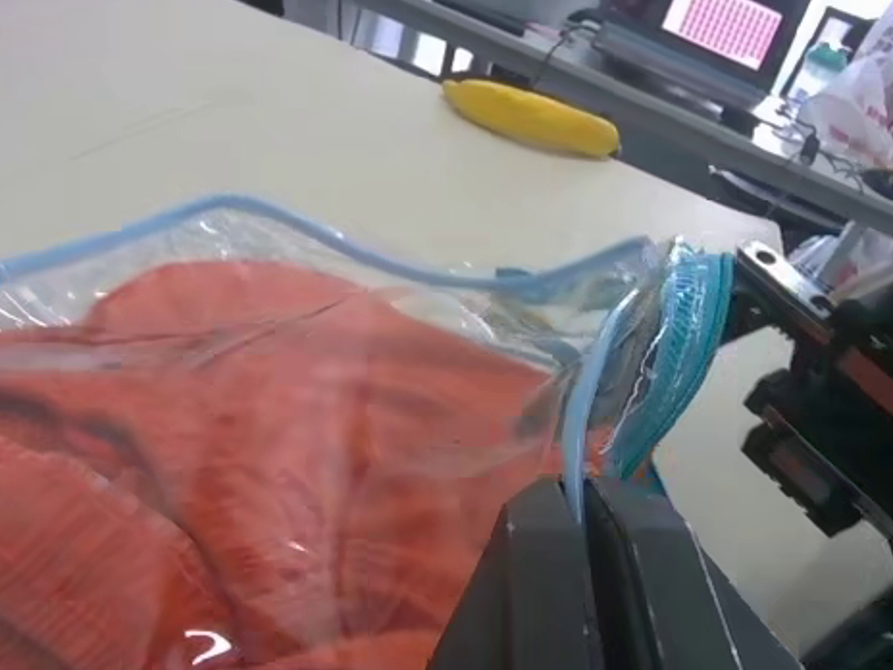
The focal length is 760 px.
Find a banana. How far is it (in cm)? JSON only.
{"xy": [518, 114], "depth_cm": 59.8}
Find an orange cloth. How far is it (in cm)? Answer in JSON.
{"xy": [185, 522], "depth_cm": 13.2}
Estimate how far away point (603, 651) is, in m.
0.070
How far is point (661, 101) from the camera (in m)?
0.990
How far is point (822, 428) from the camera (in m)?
0.186
